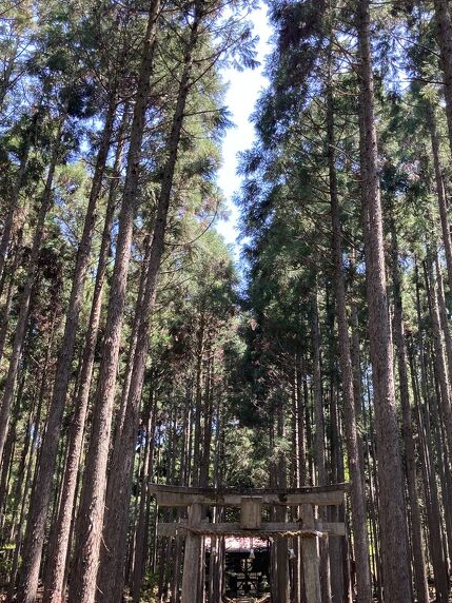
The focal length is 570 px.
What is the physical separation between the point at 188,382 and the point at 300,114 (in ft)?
42.9

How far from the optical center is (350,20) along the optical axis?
11.5 m

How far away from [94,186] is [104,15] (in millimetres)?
3158

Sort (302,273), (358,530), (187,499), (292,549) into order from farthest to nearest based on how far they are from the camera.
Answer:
(292,549)
(302,273)
(187,499)
(358,530)

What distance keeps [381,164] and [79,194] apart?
7.95 meters

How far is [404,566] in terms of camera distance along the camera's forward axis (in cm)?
815

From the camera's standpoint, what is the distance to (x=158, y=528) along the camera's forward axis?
1372cm

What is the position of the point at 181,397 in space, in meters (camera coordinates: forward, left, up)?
(26.03, 2.01, -4.43)

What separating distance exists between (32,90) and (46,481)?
863 cm

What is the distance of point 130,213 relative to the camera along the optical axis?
8.63m

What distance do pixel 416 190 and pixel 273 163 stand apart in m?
3.78

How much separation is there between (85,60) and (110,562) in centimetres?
927

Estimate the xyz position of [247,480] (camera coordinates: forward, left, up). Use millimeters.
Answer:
(33964, -1286, -10781)

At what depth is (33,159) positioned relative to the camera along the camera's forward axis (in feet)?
44.7

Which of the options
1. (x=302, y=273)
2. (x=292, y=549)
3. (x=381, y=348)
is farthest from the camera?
(x=292, y=549)

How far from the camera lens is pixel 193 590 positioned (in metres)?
13.3

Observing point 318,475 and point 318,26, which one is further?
point 318,475

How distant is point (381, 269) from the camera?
9.67m

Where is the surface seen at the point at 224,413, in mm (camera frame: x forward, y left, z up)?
(27770, 35, -5516)

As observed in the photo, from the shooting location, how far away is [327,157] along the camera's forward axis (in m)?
14.1

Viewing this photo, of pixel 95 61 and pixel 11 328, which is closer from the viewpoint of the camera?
pixel 95 61

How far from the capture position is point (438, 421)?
882 inches
